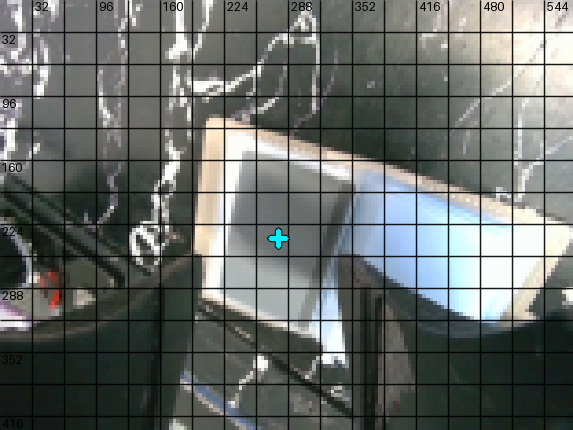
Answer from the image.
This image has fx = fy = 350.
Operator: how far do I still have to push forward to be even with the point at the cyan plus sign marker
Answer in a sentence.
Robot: Only counting the approach direction, the point at the cyan plus sign marker is forward of the fingertip plane by 0.8 inches.
